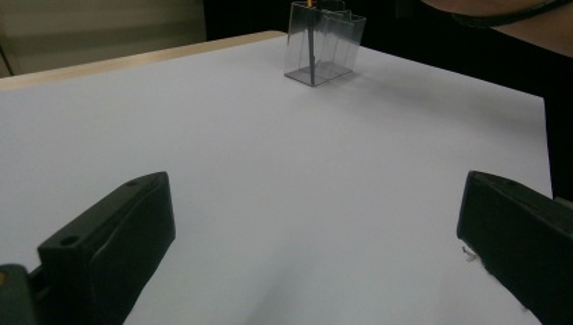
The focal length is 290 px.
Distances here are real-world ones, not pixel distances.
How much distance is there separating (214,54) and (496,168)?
429 mm

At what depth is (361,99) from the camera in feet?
1.357

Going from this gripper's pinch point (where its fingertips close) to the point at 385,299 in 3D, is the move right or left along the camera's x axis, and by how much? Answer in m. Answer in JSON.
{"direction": "right", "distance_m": 0.049}

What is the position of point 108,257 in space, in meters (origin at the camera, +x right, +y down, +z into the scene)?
(-0.038, 0.020, 0.062)

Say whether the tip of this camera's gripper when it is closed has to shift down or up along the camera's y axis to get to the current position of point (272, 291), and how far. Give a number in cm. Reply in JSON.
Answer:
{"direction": "down", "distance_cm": 6.7}

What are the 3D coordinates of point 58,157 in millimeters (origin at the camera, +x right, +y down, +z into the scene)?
(-186, -4, 237)

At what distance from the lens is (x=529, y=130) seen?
40.1 cm

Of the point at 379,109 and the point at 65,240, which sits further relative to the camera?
the point at 379,109

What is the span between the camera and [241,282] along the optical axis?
171 mm

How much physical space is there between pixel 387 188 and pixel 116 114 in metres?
0.277

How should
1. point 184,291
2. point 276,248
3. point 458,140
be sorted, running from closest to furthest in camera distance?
point 184,291 < point 276,248 < point 458,140

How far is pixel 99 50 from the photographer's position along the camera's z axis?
1391mm

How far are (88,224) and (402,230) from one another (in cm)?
20.7

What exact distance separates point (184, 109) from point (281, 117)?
0.110m

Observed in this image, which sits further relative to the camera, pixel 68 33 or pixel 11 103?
pixel 68 33

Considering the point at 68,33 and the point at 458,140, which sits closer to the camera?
the point at 458,140

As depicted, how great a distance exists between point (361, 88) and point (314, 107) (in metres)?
0.118

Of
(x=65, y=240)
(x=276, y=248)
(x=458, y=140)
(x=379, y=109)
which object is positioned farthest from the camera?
(x=379, y=109)

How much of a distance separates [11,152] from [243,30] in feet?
4.134

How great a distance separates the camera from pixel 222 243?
7.54 inches

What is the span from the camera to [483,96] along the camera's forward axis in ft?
1.589

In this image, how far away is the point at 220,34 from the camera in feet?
4.600

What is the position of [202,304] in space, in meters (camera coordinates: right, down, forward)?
(-0.046, 0.076, 0.158)

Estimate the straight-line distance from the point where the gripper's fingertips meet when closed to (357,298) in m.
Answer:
0.099

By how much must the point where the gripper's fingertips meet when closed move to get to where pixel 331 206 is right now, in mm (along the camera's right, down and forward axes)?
(26, 27, 118)

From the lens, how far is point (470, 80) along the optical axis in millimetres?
547

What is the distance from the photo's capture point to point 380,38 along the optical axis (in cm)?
89.1
